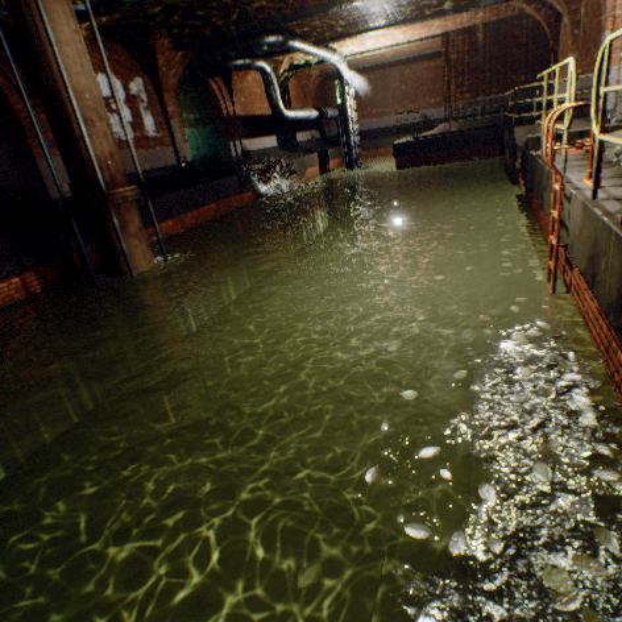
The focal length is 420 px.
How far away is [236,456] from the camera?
9514 millimetres

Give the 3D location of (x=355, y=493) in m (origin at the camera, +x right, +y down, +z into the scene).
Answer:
(0.84, 3.43, 7.85)

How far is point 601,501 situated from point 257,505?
19.5 ft

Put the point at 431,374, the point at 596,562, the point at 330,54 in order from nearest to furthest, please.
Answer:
1. the point at 596,562
2. the point at 431,374
3. the point at 330,54

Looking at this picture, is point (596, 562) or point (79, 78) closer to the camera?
point (596, 562)

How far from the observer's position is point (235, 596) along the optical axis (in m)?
6.54

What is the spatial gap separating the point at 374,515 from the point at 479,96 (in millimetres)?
20591

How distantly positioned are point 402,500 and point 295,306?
10.2 m

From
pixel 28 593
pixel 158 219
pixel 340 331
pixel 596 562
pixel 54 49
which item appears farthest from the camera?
pixel 340 331

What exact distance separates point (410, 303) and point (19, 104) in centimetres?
1290

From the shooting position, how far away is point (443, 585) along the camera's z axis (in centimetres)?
571

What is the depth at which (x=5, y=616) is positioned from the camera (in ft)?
21.7

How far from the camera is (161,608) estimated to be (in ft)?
21.6

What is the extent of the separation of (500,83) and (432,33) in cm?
399

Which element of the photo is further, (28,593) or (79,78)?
(79,78)

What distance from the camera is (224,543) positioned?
7371 millimetres

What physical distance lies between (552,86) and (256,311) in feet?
56.1

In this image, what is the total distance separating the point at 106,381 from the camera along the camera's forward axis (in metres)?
10.9

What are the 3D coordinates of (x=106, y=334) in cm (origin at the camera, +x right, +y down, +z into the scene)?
(-520, 60, 1096)

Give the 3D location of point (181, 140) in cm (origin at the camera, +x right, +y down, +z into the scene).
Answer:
(-496, -656, 1655)

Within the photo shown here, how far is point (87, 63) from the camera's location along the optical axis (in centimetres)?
808

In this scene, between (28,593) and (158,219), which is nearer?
(28,593)

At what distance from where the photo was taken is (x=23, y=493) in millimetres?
8391
